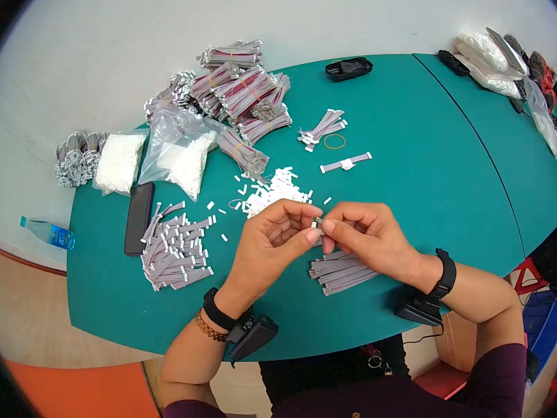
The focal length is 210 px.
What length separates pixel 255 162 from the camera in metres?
0.338

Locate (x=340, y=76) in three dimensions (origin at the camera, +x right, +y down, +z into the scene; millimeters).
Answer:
(136, -296, 398)

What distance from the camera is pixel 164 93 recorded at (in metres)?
0.417

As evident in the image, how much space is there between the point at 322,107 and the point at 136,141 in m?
0.439

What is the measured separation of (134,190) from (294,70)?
0.493 m

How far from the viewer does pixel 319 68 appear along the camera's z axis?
0.437 metres

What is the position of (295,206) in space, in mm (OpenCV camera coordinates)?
(18, -3, 231)

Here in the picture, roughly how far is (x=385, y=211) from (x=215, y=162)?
12.33 inches

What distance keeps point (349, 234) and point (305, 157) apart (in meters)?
0.190

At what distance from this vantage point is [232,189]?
36.4 centimetres

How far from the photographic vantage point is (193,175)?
0.362 meters

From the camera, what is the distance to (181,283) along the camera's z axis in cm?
32.0

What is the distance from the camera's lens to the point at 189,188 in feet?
1.216

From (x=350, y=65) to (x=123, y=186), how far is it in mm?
600

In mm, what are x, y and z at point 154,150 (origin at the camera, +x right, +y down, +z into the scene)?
(-231, -106, 340)

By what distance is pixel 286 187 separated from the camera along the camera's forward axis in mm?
342

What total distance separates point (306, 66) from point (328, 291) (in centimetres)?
49.7

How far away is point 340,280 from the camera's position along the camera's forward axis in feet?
0.894
